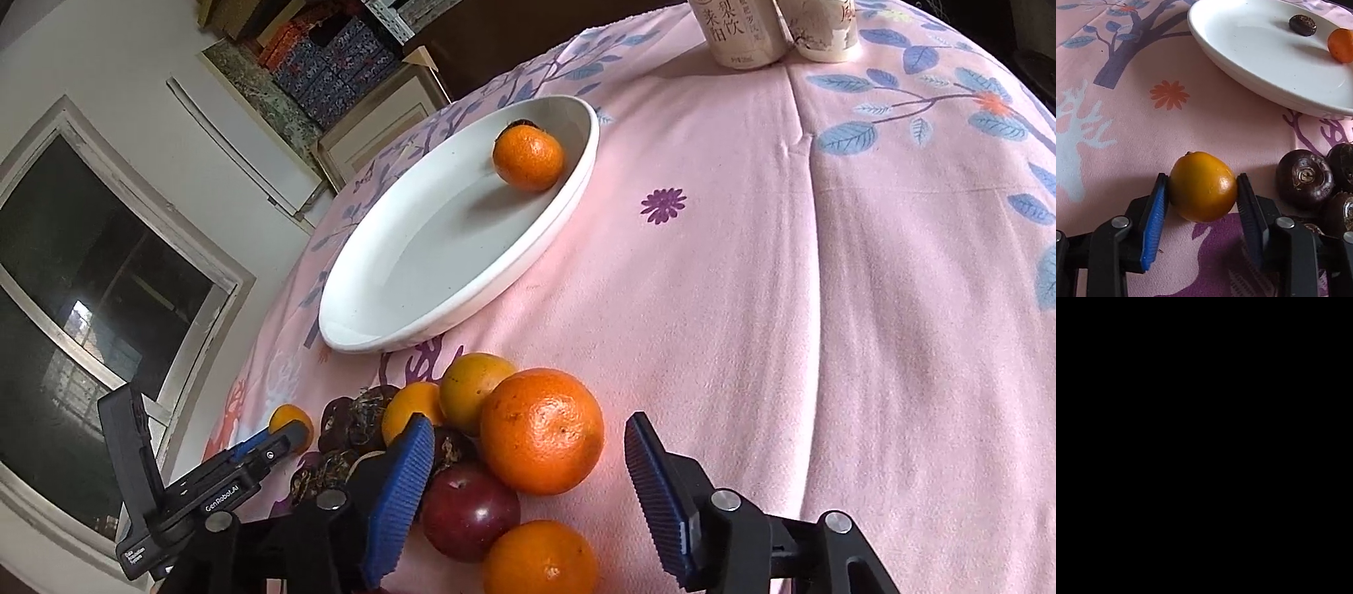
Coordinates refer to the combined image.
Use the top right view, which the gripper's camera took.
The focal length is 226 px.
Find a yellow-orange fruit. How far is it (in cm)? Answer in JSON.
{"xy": [1202, 186], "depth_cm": 10.4}
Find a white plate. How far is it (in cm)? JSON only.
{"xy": [1278, 88], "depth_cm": 14.9}
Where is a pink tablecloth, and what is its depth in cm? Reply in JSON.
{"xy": [1065, 88], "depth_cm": 17.5}
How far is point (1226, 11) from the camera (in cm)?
27.7
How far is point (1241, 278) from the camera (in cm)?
10.3
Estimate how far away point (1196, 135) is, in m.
0.163
